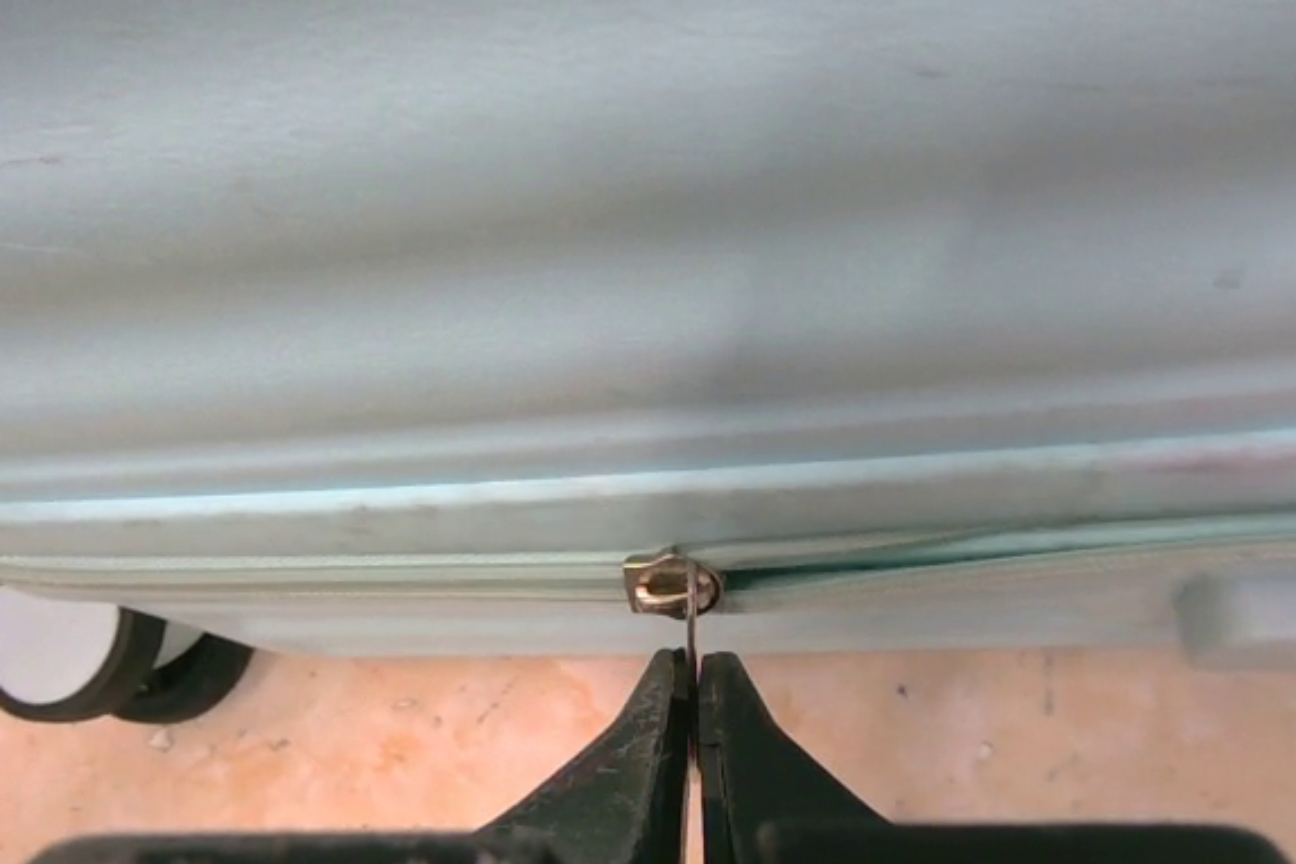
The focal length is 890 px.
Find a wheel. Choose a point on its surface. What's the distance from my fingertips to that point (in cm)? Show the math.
Where the fingertips would meet: pixel (701, 670), depth ~ 14.9 cm
Wheel: pixel (184, 688), depth ~ 27.2 cm
Ahead = object depth - fingertip depth = 27.2 - 14.9 = 12.3 cm
Right of the fingertips ~ -16.3 cm
Down from the fingertips ~ 2.3 cm
Straight-line distance = sqrt(ahead**2 + right**2 + down**2) = sqrt(12.3**2 + (-16.3)**2 + 2.3**2) = 20.5 cm
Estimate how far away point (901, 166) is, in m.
0.082
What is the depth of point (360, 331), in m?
0.105
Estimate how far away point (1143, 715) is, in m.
0.227
